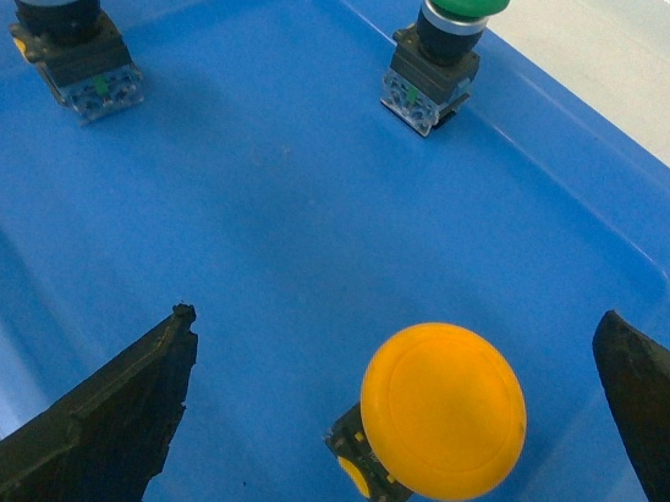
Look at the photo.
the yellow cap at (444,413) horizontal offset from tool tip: right 0.5 in
